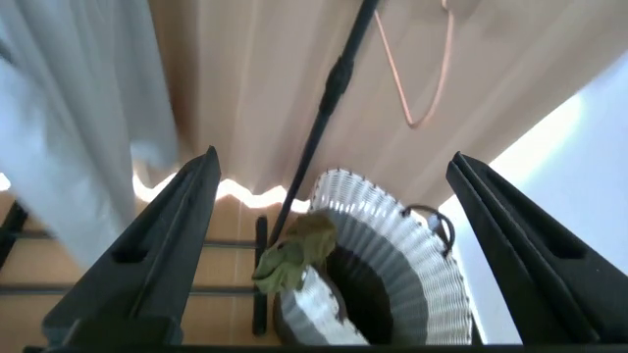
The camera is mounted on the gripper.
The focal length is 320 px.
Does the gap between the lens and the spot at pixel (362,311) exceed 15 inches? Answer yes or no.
Yes
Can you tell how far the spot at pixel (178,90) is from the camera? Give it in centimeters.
About 77.8 centimeters
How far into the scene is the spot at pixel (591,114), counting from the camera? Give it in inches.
About 30.6 inches
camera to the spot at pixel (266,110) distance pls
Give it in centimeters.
About 85.1 centimeters
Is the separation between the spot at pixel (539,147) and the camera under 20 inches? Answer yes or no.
No
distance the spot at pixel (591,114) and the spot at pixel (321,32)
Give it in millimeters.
About 693 millimeters
